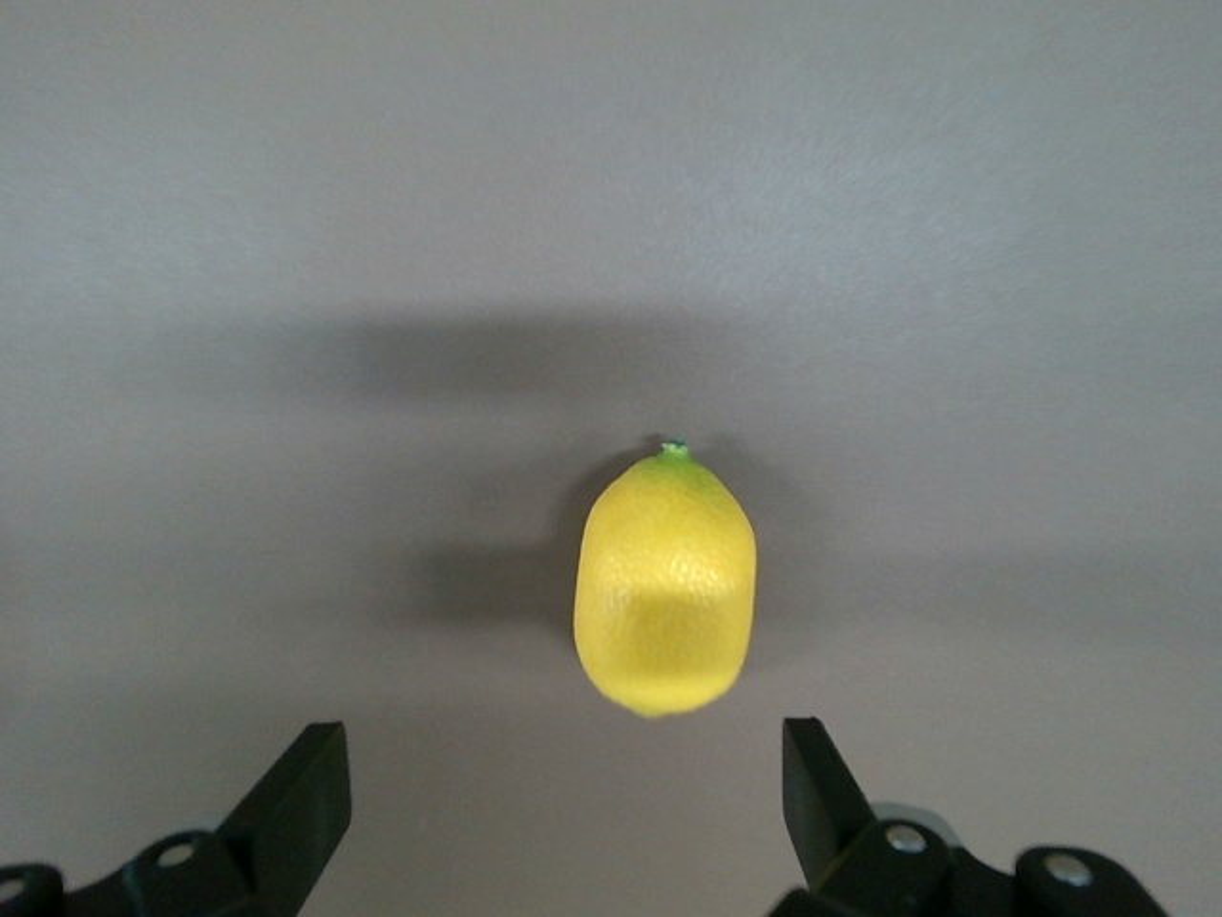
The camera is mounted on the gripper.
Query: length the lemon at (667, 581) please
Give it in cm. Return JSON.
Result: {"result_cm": 9.6}
